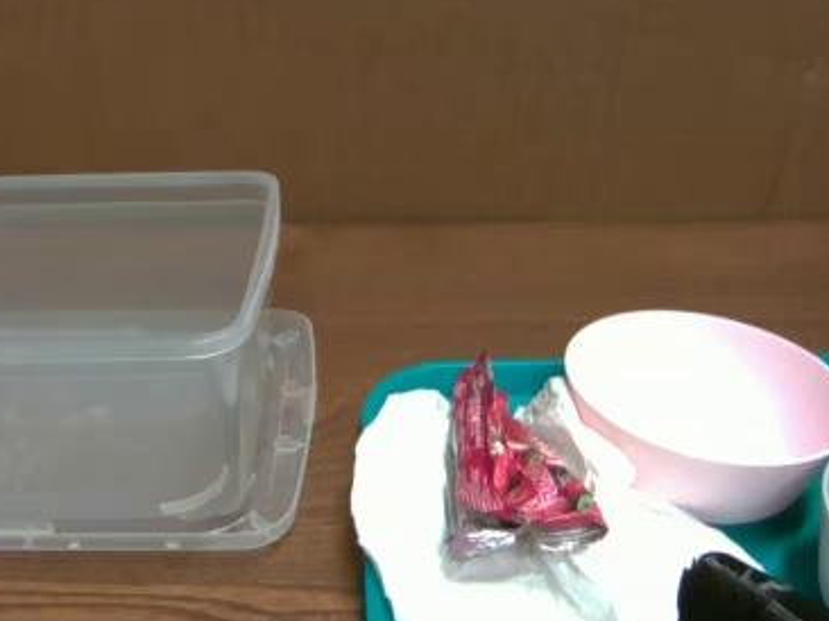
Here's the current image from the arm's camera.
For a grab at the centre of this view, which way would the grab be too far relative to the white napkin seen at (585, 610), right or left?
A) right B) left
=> B
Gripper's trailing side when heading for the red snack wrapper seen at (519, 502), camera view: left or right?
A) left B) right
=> A
